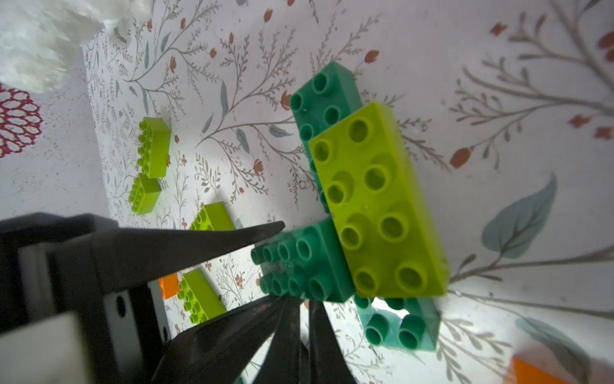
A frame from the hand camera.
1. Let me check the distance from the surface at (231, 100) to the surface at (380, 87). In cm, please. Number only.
12.6
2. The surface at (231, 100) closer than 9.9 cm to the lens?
nope
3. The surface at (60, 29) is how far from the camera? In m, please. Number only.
0.221
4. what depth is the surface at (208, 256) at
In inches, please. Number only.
4.1
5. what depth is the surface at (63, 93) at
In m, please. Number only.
0.506
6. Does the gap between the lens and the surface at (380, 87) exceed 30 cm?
nope
